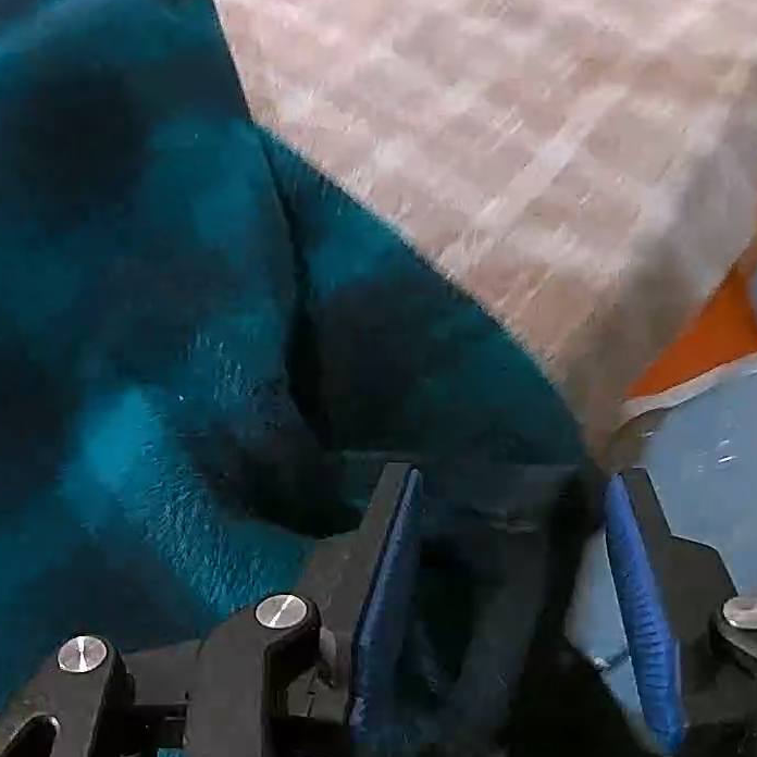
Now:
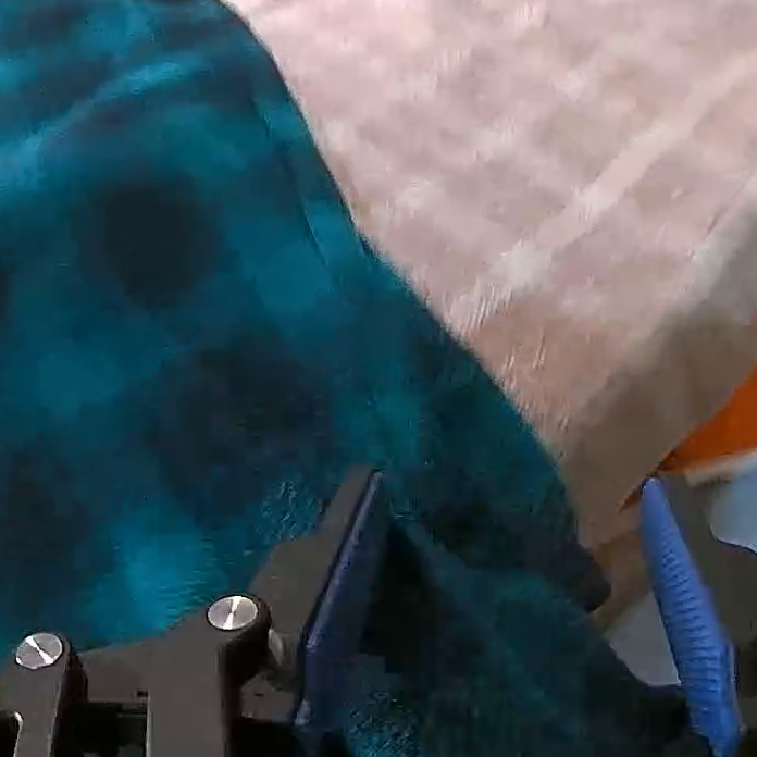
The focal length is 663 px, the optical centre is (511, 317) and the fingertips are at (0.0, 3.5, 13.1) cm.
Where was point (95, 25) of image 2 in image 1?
[51, 5]
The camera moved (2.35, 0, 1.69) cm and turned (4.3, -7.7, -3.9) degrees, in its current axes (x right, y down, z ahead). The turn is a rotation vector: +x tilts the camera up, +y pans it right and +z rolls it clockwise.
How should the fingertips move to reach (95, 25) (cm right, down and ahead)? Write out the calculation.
In image 1: (51, 5)
Lens distortion: large, but it has little effect on this depth
With the camera's turn undone = (51, 5) rotated by (-4.3, 7.7, 3.9) degrees = (202, 60)
Parallax in x = 202 − 95 = 107 px
Pixels from centre = 202 − 511 = -309 px
Depth = (focal length × move right − pixels from centre × move ahead) ÷ parallax = (663 × 2.35 − (-309) × 1.69) ÷ 107 = (1558.05 − (-522.21)) ÷ 107 = 2080.26 ÷ 107 = 19.4 cm
Right of the camera ≈ -15.6 cm
Down from the camera ≈ -10.9 cm
From the fingertips = (right, down, depth) − fingertips = (-15.6, -10.9, 19.4) − (0.0, 3.5, 13.1) = (-15.6, -14.4, 6.3) cm
Would closing now pinch that exact spot? no
